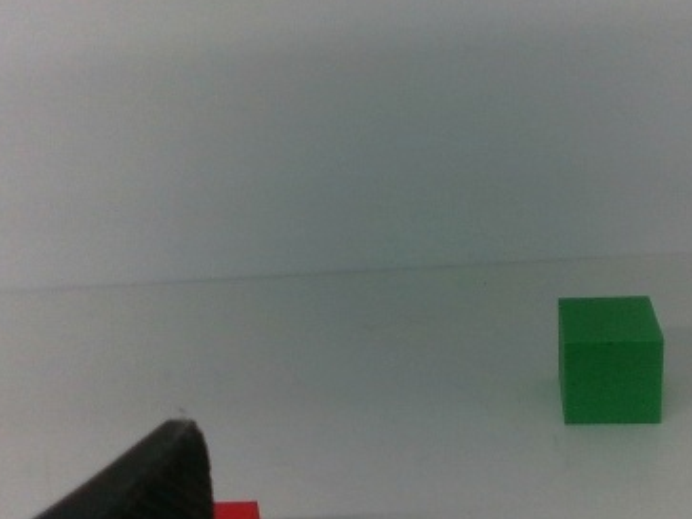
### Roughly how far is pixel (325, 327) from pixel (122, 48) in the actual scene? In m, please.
0.237 metres

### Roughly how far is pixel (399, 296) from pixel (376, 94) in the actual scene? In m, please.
0.144 metres

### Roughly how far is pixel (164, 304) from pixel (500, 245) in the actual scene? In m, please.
0.251 metres

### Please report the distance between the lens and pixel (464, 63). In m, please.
0.599 metres

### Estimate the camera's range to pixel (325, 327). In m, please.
0.571 metres

